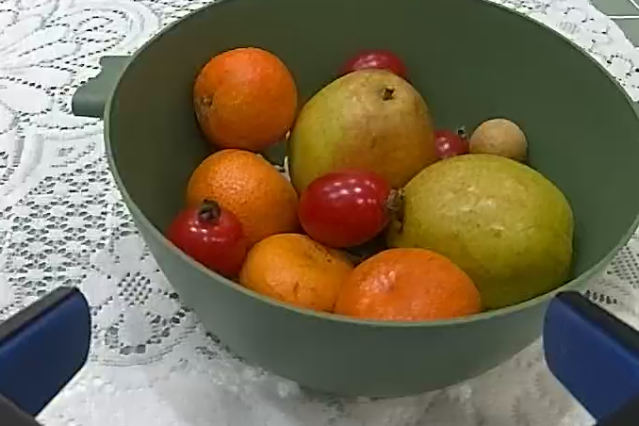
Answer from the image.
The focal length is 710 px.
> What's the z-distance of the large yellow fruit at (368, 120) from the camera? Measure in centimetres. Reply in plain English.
Measured from the camera, the large yellow fruit at (368, 120) is 27.1cm away.
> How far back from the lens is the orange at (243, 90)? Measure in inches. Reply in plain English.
In camera coordinates, the orange at (243, 90) has a depth of 11.0in.
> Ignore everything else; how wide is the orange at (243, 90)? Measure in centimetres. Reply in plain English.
Side to side, the width of the orange at (243, 90) is about 4.2cm.
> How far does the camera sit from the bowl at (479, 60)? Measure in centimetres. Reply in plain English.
Looking through the camera, the bowl at (479, 60) is about 31.9cm away.
